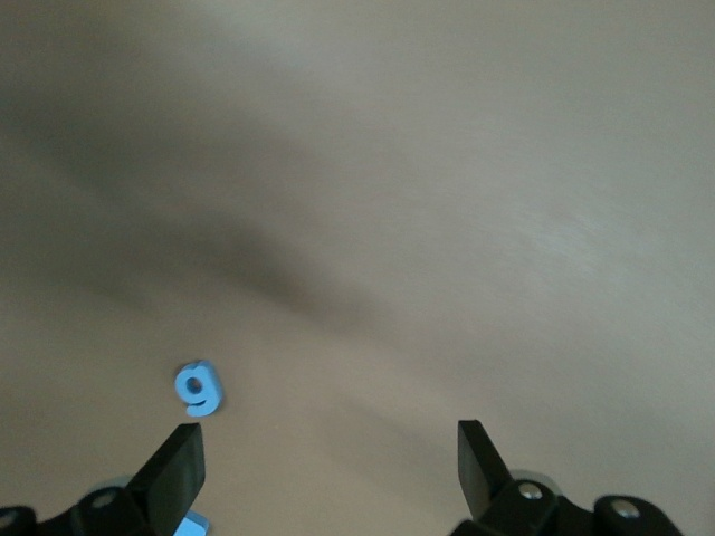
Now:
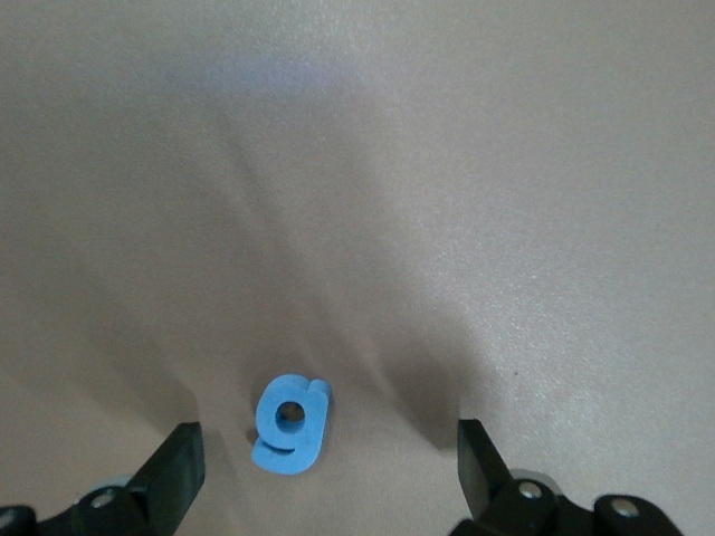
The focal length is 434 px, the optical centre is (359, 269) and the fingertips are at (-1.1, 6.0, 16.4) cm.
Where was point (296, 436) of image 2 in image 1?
[201, 393]
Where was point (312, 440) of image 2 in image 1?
[210, 391]
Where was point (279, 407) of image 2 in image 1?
[186, 382]
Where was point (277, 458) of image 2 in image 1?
[199, 408]
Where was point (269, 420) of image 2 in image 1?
[184, 391]
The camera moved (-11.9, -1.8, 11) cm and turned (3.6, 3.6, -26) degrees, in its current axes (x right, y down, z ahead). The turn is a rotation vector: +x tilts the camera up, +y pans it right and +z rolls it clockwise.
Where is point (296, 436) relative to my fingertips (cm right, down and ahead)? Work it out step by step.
Same point in image 1: (201, 393)
Lens distortion: small
Without the rotation = (201, 393) rotated by (-3.6, -3.6, 26) degrees = (121, 334)
Disparity in x = 121 - 296 = -175 px
Pixels from centre = 121 - 359 = -238 px
Depth = (focal length × move right - pixels from centre × move ahead) / disparity = (434 × (-11.9) - (-238) × 11) / (-175) = (-5164.6 - (-2618)) / (-175) = -2546.6 / (-175) = 14.6 cm
Right of the camera = (x - centre x) × depth / focal length = (296 - 359) × 14.6 / 434 = -2.1 cm
Down from the camera = (y - centre y) × depth / focal length = (436 - 269) × 14.6 / 434 = 5.6 cm
From the fingertips = (right, down, depth) - fingertips = (-2.1, 5.6, 14.6) - (-1.1, 6.0, 16.4) = (-1.0, -0.4, -1.8) cm
Is that point where the fingertips would close? yes
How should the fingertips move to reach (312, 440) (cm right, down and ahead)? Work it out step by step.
Same point in image 1: (210, 391)
Lens distortion: small
Without the rotation = (210, 391) rotated by (-3.6, -3.6, 26) degrees = (130, 336)
Disparity in x = 130 - 312 = -182 px
Pixels from centre = 130 - 359 = -229 px
Depth = (focal length × move right - pixels from centre × move ahead) / disparity = (434 × (-11.9) - (-229) × 11) / (-182) = (-5164.6 - (-2519)) / (-182) = -2645.6 / (-182) = 14.5 cm
Right of the camera = (x - centre x) × depth / focal length = (312 - 359) × 14.5 / 434 = -1.6 cm
Down from the camera = (y - centre y) × depth / focal length = (440 - 269) × 14.5 / 434 = 5.7 cm
From the fingertips = (right, down, depth) - fingertips = (-1.6, 5.7, 14.5) - (-1.1, 6.0, 16.4) = (-0.5, -0.3, -1.9) cm
Is that point where the fingertips would close? yes
